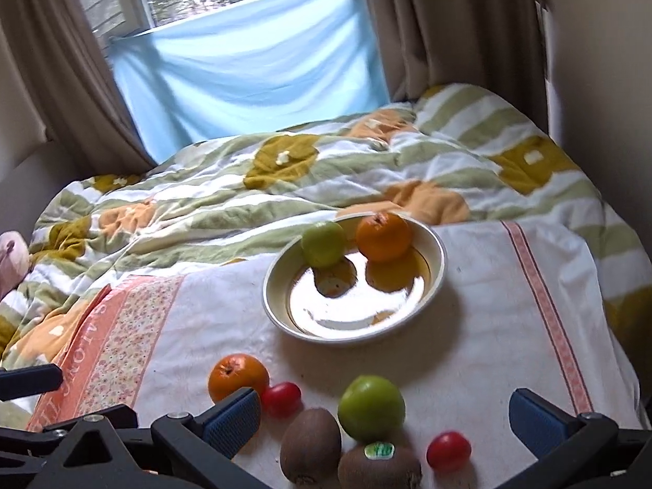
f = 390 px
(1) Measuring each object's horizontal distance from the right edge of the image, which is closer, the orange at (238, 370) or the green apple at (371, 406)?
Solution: The green apple
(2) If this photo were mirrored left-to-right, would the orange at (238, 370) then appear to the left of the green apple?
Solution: No
